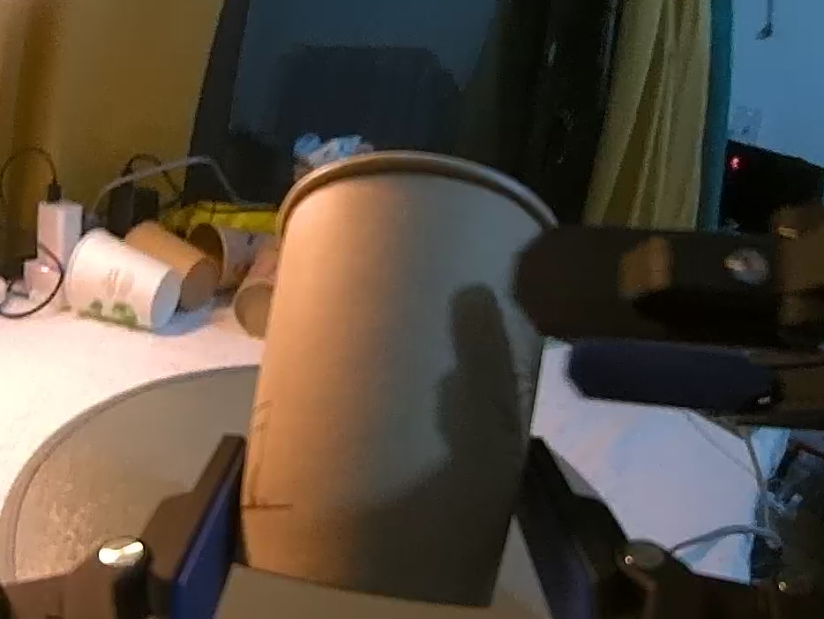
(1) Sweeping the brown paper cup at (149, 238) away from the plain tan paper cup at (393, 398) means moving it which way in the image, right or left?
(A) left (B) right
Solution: A
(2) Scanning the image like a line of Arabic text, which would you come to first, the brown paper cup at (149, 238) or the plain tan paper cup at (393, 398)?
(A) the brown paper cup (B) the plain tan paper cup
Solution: B
